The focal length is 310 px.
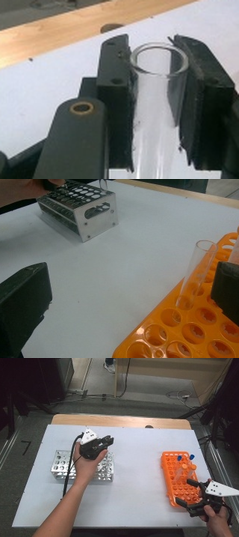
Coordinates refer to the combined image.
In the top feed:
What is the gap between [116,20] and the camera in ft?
1.543

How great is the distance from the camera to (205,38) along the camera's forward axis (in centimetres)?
42.6

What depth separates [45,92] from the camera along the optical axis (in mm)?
308

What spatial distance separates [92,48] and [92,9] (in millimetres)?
144

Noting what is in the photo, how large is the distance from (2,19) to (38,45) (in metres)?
1.338

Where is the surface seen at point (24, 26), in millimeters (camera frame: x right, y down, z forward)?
(-135, -91, 429)

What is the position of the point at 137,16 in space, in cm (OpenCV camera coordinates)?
(3.0, -11.9, 48.8)

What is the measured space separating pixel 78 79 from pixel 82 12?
190 mm

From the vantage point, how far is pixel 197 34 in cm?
43.0

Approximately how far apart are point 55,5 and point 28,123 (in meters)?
1.623

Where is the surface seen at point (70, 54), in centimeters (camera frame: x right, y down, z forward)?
(-5.8, -4.2, 36.0)

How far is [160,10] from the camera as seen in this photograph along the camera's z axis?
1.687 ft

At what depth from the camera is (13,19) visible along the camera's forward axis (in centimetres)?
160.2

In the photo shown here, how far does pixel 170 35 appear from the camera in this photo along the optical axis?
42.0 cm

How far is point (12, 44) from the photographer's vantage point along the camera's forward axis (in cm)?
39.2

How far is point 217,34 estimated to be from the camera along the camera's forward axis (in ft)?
1.434
